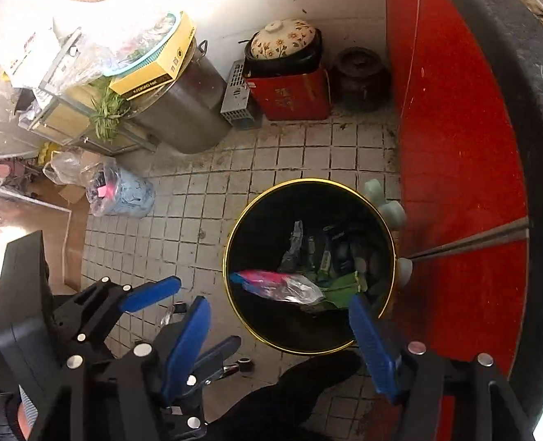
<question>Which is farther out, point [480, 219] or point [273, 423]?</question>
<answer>Point [273, 423].</answer>
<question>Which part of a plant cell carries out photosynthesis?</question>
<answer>The chloroplast</answer>
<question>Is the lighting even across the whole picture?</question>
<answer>No, the upper left is very bright while the inside of the black bin is dark.</answer>
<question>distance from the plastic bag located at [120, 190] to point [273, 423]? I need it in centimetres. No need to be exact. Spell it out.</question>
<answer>Ninety-eight centimetres.</answer>
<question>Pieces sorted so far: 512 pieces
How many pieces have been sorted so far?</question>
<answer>512 pieces</answer>
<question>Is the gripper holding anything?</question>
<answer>The gripper's jaws don't appear to be holding anything.</answer>
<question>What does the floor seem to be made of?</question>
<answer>It seems to be made of small square tiles.</answer>
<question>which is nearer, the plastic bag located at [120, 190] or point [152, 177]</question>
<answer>The plastic bag located at [120, 190].</answer>
